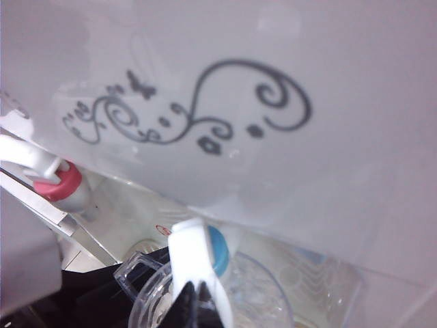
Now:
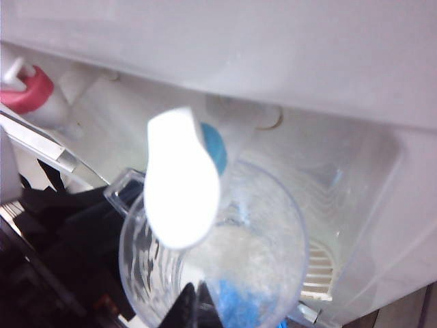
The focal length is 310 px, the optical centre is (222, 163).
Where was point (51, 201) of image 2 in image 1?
[66, 282]
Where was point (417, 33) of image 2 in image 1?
[357, 226]
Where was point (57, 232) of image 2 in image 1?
[73, 313]
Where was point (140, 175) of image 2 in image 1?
[147, 258]
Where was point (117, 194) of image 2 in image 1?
[125, 276]
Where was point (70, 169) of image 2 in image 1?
[69, 233]
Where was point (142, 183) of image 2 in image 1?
[150, 266]
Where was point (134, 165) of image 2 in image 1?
[136, 237]
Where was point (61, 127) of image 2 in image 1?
[82, 211]
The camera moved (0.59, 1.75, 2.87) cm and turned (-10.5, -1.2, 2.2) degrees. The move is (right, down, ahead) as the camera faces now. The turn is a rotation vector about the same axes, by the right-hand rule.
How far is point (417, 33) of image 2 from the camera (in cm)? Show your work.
Same point in image 1: (357, 226)
Lens distortion: small
With the camera's turn undone = (357, 226) rotated by (10.5, 1.2, -2.2) degrees = (363, 163)
Parallax in y = 163 - 33 = 130 px
Pixels from centre = 163 - 163 = 0 px
Depth = (focal length × move down - pixels from centre × move ahead) / parallax = (310 × 1.75 - 0 × 2.87) / 130 = (542.5 - 0) / 130 = 542.5 / 130 = 4.2 cm
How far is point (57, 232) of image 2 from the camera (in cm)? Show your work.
Same point in image 1: (73, 313)
Lens distortion: small
With the camera's turn undone = (73, 313) rotated by (10.5, 1.2, -2.2) degrees = (95, 252)
Parallax in x = 95 - 57 = 38 px
Pixels from centre = 95 - 222 = -127 px
Depth = (focal length × move right - pixels from centre × move ahead) / parallax = (310 × 0.59 - (-127) × 2.87) / 38 = (182.9 - (-364.49)) / 38 = 547.39 / 38 = 14.4 cm
